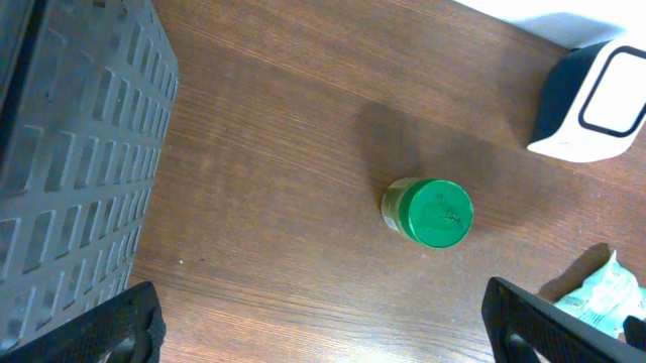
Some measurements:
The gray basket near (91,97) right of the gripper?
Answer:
no
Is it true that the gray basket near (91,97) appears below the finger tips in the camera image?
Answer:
No.
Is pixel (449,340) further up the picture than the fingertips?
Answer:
No.
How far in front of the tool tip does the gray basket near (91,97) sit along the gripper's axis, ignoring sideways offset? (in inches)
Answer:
Approximately 3.7 in.
